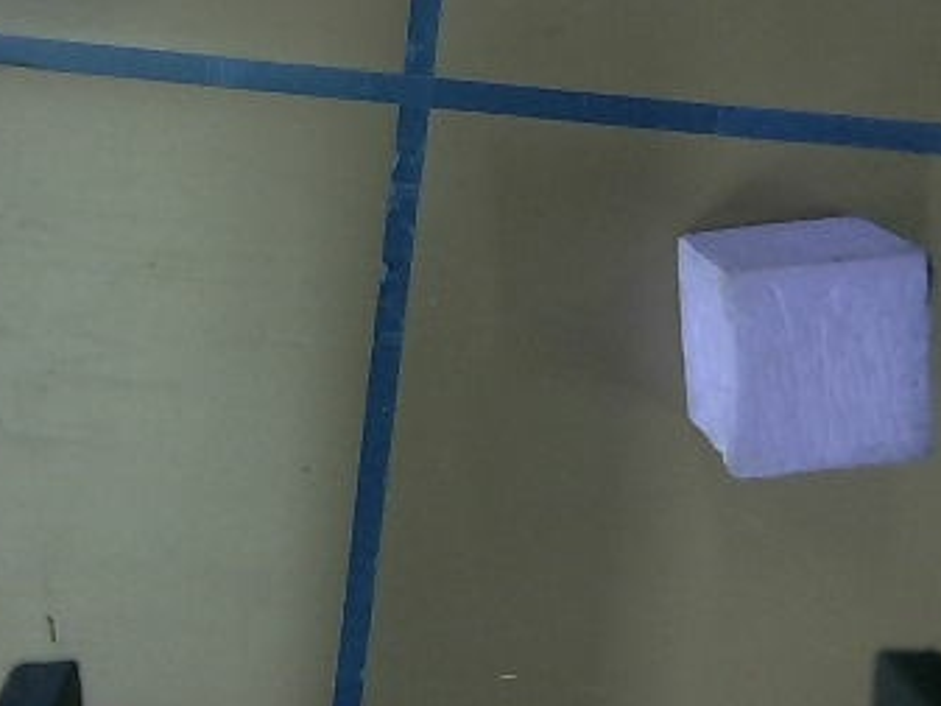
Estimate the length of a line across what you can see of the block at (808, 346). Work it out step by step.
Real size: about 7.6 cm
Opposite edges: (684, 355), (929, 338)
Size in pixels = sqrt((929 - 684)^2 + (355 - 338)^2) = 246 px
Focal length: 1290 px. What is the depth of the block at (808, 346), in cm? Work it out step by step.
Distance from the camera = focal length * real size / size in pixels = 1290 * 7.6 / 246 = 39.9 cm
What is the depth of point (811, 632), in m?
0.445
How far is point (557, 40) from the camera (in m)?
0.411
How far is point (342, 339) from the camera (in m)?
0.426
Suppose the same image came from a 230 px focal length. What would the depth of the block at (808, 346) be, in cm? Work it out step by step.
Distance from the camera = focal length * real size / size in pixels = 230 * 7.6 / 246 = 7.1 cm
